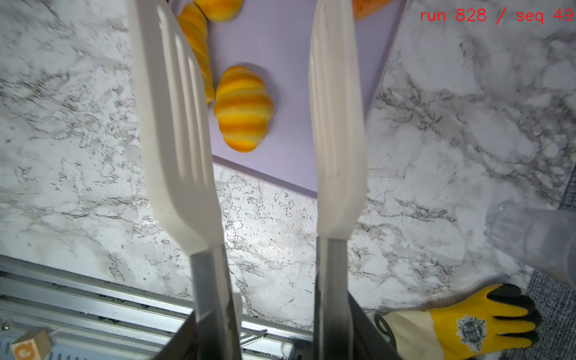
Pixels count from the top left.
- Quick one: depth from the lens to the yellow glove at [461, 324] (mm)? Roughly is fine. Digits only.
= 284
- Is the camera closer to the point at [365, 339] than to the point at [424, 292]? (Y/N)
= Y
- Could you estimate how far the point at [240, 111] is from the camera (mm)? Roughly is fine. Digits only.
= 221
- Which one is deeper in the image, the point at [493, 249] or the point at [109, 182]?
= point at [493, 249]
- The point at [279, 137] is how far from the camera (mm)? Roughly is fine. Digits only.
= 267
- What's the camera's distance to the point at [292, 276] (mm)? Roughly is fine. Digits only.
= 289
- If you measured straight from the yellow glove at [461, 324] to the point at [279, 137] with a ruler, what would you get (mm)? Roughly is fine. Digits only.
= 355
